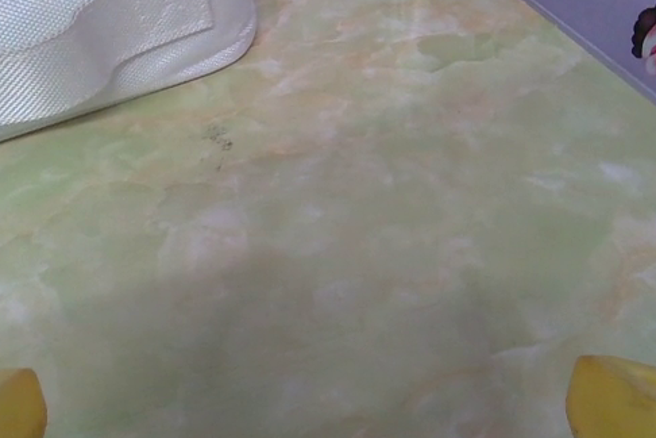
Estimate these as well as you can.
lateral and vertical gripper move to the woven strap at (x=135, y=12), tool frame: 7 cm left and 5 cm up
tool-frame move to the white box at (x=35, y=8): 10 cm left, 5 cm up and 14 cm forward
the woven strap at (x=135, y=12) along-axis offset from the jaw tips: 15 cm
